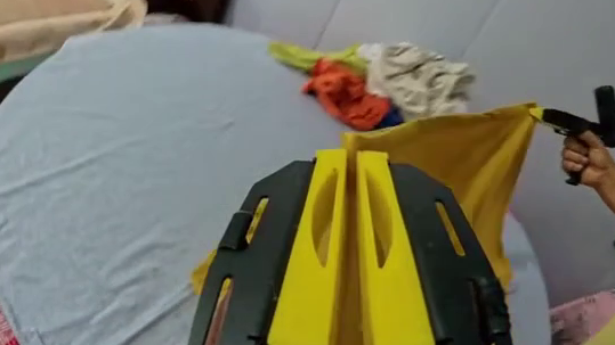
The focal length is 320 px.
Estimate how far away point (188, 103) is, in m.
0.722
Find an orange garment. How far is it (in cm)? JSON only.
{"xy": [339, 90], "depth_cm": 101.1}
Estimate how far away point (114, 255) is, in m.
0.378
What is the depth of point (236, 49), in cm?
107.4
